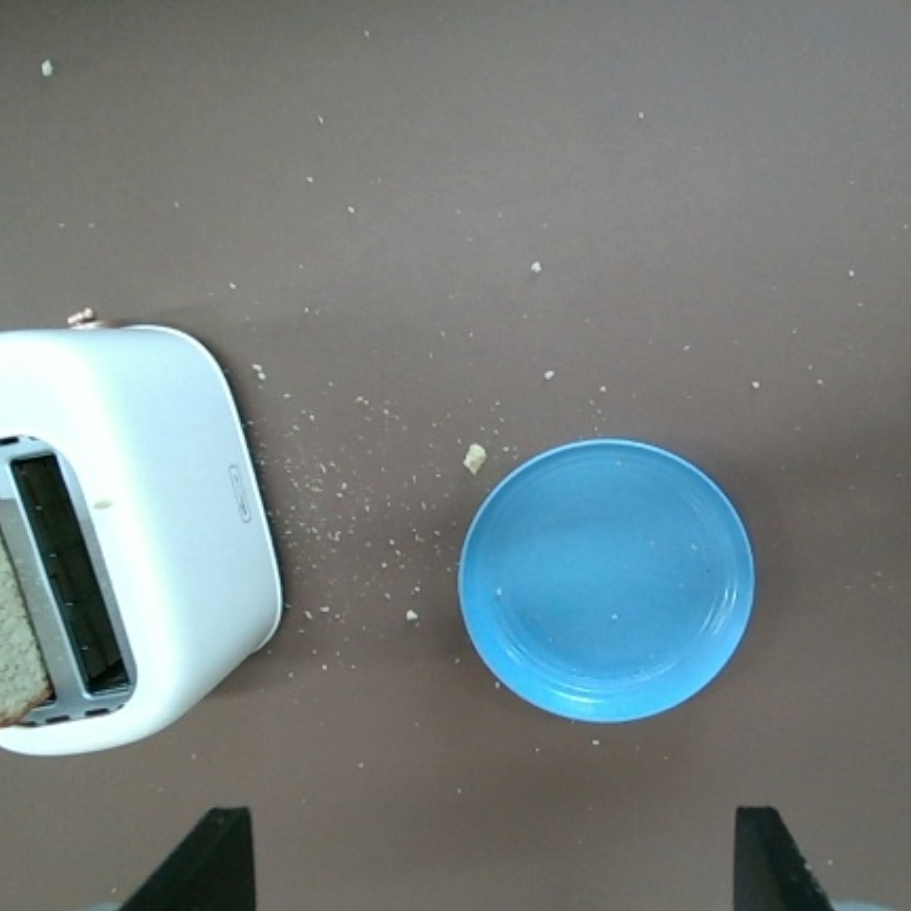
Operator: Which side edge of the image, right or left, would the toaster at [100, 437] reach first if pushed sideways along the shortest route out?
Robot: Left.
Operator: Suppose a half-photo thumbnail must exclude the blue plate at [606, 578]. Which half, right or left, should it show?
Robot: Left.
